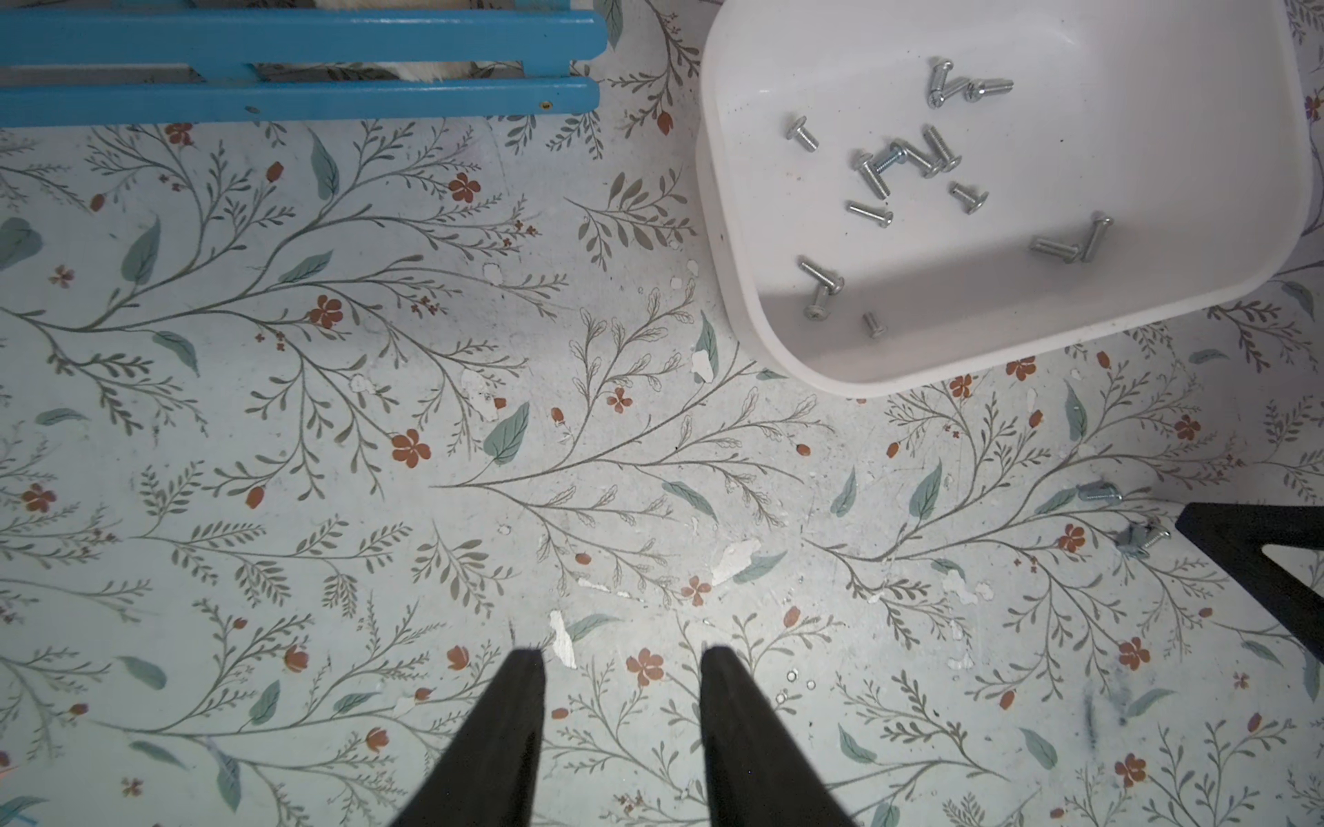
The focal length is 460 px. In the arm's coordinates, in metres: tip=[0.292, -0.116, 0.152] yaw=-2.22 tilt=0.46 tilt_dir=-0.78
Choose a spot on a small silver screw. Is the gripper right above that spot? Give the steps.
Small silver screw: pixel (1100, 219)
Going straight down, the gripper lands at: (616, 509)
Gap right in the image ≈ 0.260 m
Gap up in the image ≈ 0.141 m
Image right, in the arm's axes = (cos(yaw), sin(yaw)) = (cos(-2.22), sin(-2.22)) = (-0.605, -0.797)
Image up, in the arm's axes = (-sin(yaw), cos(yaw)) = (0.797, -0.605)
Move = gap right × image right + gap up × image up = 0.260 × (-0.605, -0.797) + 0.141 × (0.797, -0.605) = (-0.045, -0.293) m
New position = tip + move = (0.292, -0.116) + (-0.045, -0.293) = (0.247, -0.409) m
Distance to move = √((-0.045)² + (-0.293)²) = 0.296 m
Lined up (within 0.02 m)? 0.296 ≥ 0.02, so no
